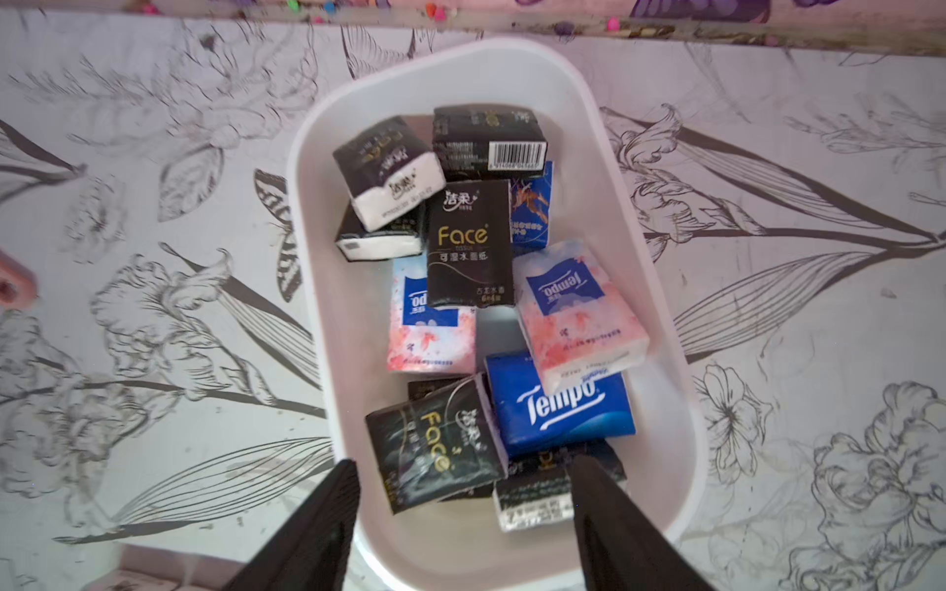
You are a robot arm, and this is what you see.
Q1. Could you work out the full three-part move from my fingertips to the box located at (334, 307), in cm?
A1. Left by 7.0cm, up by 0.1cm, forward by 9.0cm.

Q2. How far am I from the blue packet located at (558, 409), measured at the fingertips, in cm?
A2. 10.0cm.

Q3. Could you work out how far sideways the hand has to go to line up with the tilted black packet located at (435, 444), in cm?
A3. Left by 1.6cm.

Q4. left or right of the gripper, the barcode?
A4. Right.

